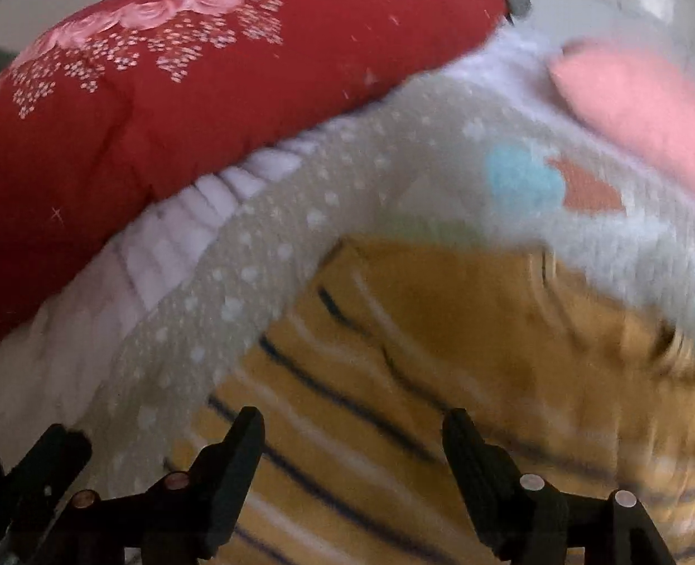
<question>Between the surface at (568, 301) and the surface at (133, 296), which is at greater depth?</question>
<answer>the surface at (133, 296)</answer>
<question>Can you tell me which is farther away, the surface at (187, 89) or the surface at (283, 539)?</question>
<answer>the surface at (187, 89)</answer>
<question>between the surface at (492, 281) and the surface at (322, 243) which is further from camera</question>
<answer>the surface at (322, 243)</answer>
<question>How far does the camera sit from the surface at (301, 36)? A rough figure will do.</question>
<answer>25 centimetres</answer>
